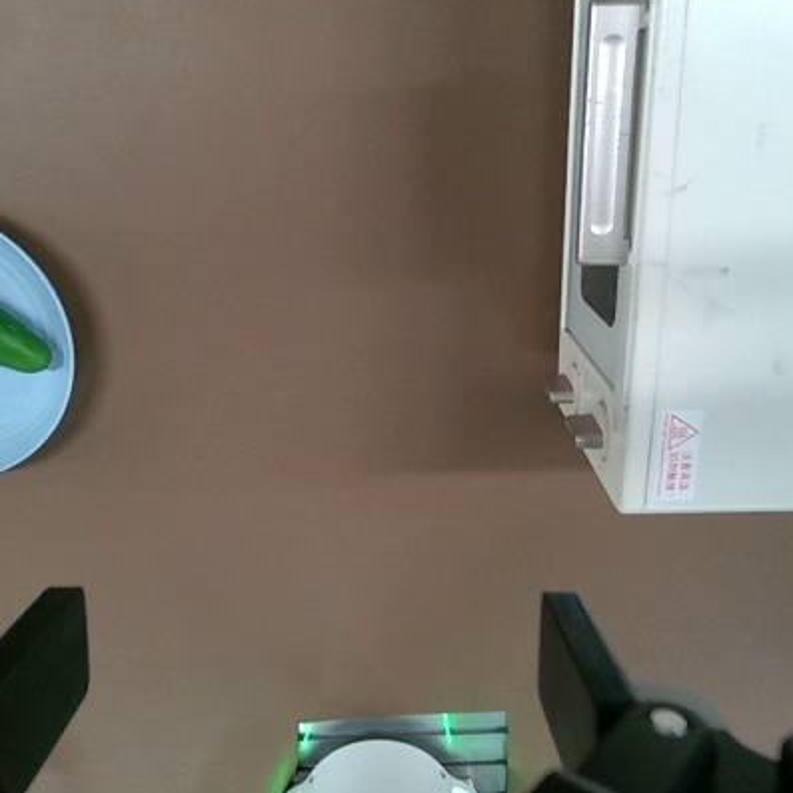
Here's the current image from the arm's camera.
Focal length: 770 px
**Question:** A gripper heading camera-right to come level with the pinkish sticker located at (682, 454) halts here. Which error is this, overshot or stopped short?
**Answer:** Stopped short.

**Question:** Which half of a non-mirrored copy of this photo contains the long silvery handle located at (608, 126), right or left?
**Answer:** Right.

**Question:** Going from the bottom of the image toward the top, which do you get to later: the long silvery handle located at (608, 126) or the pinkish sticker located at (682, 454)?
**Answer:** The long silvery handle.

